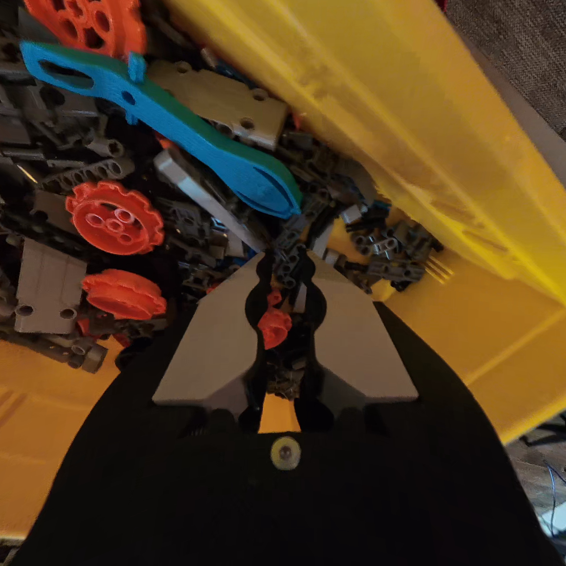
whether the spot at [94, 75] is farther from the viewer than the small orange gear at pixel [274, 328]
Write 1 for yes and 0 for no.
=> 0
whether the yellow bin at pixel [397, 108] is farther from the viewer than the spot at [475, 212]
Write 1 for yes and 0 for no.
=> 0
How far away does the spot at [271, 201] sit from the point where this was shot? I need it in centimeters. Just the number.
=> 11.6
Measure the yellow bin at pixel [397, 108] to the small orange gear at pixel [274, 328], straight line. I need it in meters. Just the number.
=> 0.147
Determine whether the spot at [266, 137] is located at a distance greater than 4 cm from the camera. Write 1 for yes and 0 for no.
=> 1
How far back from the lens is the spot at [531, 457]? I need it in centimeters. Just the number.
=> 209.3
